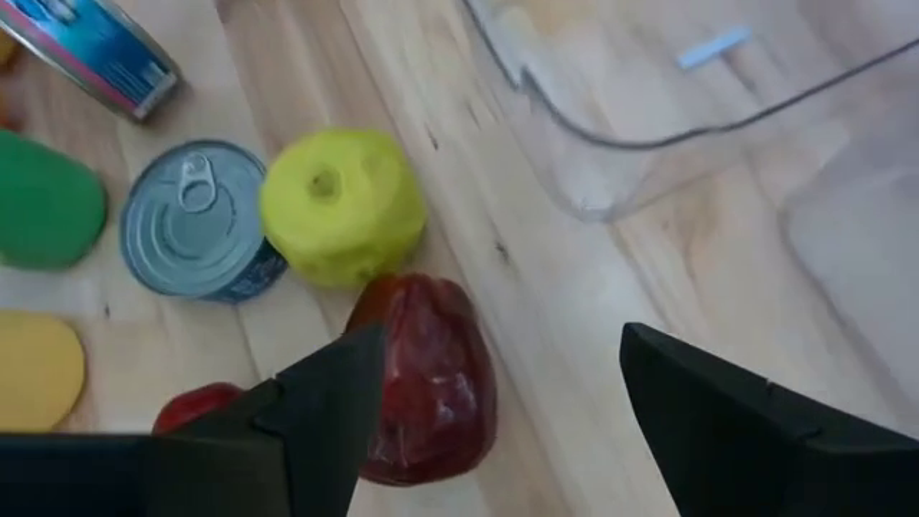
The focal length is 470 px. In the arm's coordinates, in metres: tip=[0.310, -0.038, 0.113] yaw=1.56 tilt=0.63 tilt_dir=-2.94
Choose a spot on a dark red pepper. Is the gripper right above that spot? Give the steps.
Dark red pepper: at (432, 443)
Spot straight below the gripper: (520, 362)
Error right in the image ≈ -0.031 m
Error up in the image ≈ -0.031 m
Image right, in the arm's axes = (cos(yaw), sin(yaw)) = (cos(1.56), sin(1.56)) = (0.011, 1.000)
Image up, in the arm's axes = (-sin(yaw), cos(yaw)) = (-1.000, 0.011)
Move = error right * image right + error up * image up = -0.031 * (0.011, 1.000) + (-0.031) * (-1.000, 0.011) = (0.031, -0.031) m
Goal = tip + move = (0.310, -0.038) + (0.031, -0.031) = (0.341, -0.069) m
Length of the move = sqrt(0.031^2 + (-0.031)^2) = 0.044 m
Lined up (within 0.02 m)? 0.044 >= 0.02, so no
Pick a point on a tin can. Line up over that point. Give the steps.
Tin can: at (198, 253)
Spot straight below the gripper: (520, 362)
Error right in the image ≈ -0.161 m
Error up in the image ≈ 0.053 m
Image right, in the arm's axes = (cos(yaw), sin(yaw)) = (cos(1.56), sin(1.56)) = (0.011, 1.000)
Image up, in the arm's axes = (-sin(yaw), cos(yaw)) = (-1.000, 0.011)
Move = error right * image right + error up * image up = -0.161 * (0.011, 1.000) + 0.053 * (-1.000, 0.011) = (-0.055, -0.160) m
Goal = tip + move = (0.310, -0.038) + (-0.055, -0.160) = (0.255, -0.198) m
Length of the move = sqrt((-0.055)^2 + (-0.160)^2) = 0.169 m
Lined up to begin with (within 0.02 m)? 0.169 >= 0.02, so no
